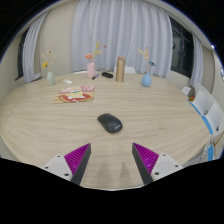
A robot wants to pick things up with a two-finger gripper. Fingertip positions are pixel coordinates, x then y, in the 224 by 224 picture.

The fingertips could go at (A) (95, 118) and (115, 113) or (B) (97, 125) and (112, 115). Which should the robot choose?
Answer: B

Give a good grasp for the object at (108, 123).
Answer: [[101, 130], [122, 123]]

